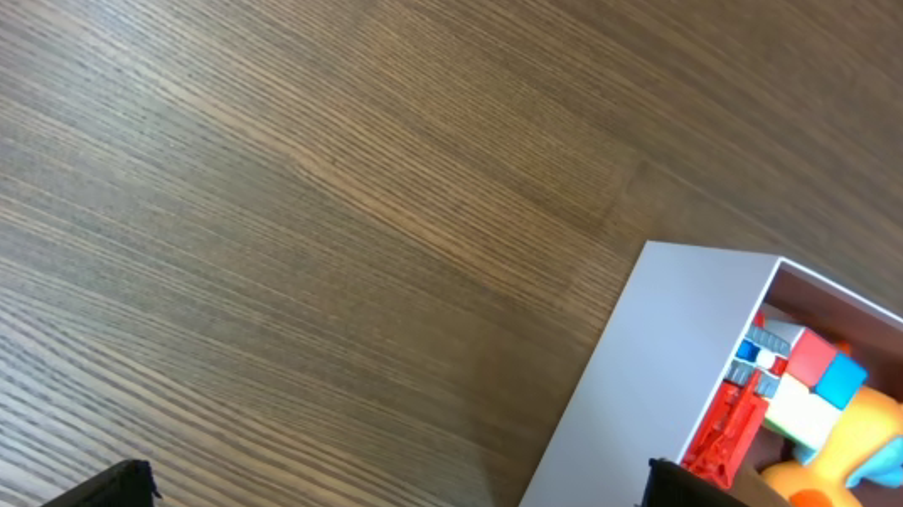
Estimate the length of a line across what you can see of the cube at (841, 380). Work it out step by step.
Real span ≈ 2.5 cm
Endpoints: (827, 401), (854, 363)
Apparent span = sqrt((854 - 827)^2 + (401 - 363)^2) = 47 px
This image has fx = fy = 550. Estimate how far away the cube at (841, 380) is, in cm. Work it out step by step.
Depth = focal length * real span / apparent span = 550 * 2.5 / 47 = 29.3 cm
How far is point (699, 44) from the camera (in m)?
0.29
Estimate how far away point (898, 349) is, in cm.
29.2
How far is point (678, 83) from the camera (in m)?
0.29
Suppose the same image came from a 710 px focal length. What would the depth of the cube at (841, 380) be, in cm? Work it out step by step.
Depth = focal length * real span / apparent span = 710 * 2.5 / 47 = 37.8 cm
